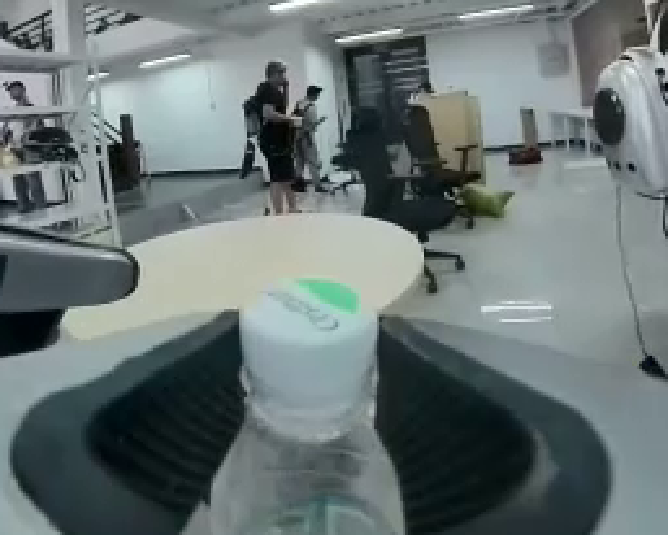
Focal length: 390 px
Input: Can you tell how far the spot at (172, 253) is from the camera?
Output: 1.21m
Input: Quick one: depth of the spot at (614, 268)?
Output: 2.24m
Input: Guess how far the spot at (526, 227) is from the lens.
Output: 3.17m
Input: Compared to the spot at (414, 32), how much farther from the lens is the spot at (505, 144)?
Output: 0.67m
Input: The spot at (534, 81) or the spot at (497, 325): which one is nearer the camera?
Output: the spot at (497, 325)
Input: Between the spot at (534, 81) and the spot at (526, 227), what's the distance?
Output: 2.82m
